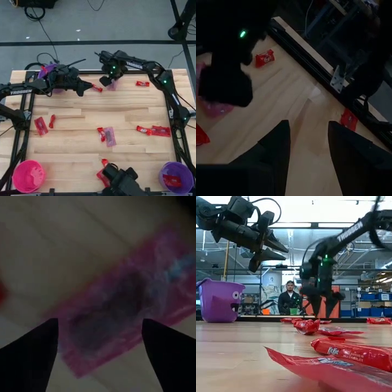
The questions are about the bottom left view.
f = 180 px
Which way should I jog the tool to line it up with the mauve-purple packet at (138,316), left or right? Right, as far as I can tell.
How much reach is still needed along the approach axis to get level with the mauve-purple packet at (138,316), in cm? 1.7 cm in the pointing direction.
